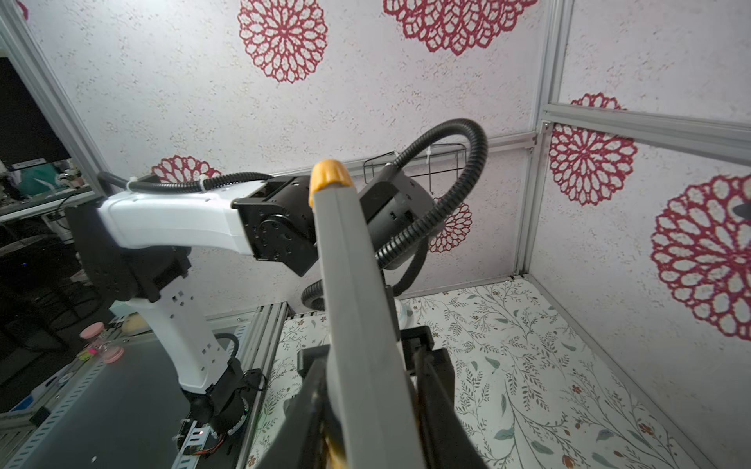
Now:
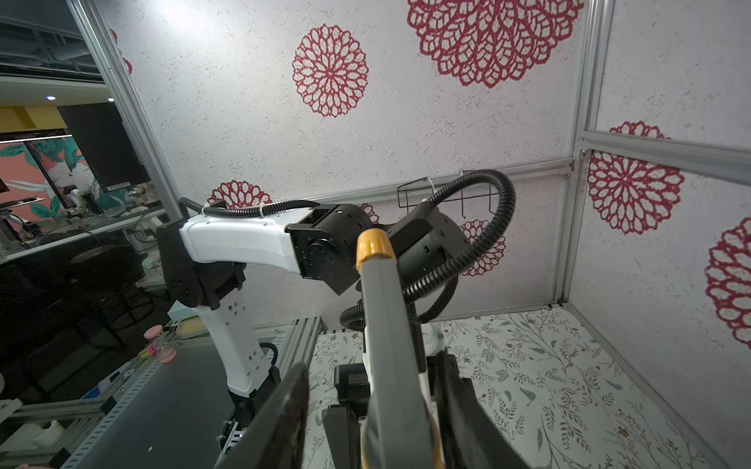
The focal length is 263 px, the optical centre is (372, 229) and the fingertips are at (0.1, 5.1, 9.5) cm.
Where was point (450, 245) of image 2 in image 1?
[418, 209]
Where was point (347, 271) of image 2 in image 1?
[307, 249]
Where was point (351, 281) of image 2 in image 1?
[313, 258]
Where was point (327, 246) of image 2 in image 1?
[282, 222]
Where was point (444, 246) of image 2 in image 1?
[411, 209]
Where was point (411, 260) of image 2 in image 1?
[378, 228]
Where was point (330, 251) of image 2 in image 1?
[286, 227]
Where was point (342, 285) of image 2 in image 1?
[303, 264]
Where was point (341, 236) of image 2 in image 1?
[298, 211]
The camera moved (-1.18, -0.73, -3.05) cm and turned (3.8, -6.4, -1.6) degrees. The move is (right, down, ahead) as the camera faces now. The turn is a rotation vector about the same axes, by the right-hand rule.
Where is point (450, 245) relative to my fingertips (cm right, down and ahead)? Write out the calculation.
Match in image 1: (418, 209)
Lens distortion: small, but non-square pixels can throw off triangulation
Depth ~ 21.6 cm
Right of the camera = (x - centre x) * depth / focal length = (450 - 372) * 21.6 / 263 = 6.4 cm
Down from the camera = (y - centre y) * depth / focal length = (245 - 229) * 21.6 / 263 = 1.3 cm
Offset = (right, down, depth) - fingertips = (6.4, 1.3, 21.6) - (0.1, 5.1, 9.5) = (6.3, -3.8, 12.1) cm
Would closing now pinch that exact spot? no
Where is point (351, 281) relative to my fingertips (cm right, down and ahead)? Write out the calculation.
Match in image 1: (313, 258)
Lens distortion: small
Corrected for the turn = (313, 258) rotated by (-3.8, 6.4, 1.6) degrees = (342, 274)
Disparity in x = 342 - 351 = -9 px, too small to triangulate
Depth ~ 25.1 cm
Right of the camera ~ -2.0 cm
Down from the camera ~ 4.6 cm
Offset = (right, down, depth) - fingertips = (-2.0, 4.6, 25.1) - (0.1, 5.1, 9.5) = (-2.1, -0.5, 15.6) cm
Would closing now pinch that exact spot? no
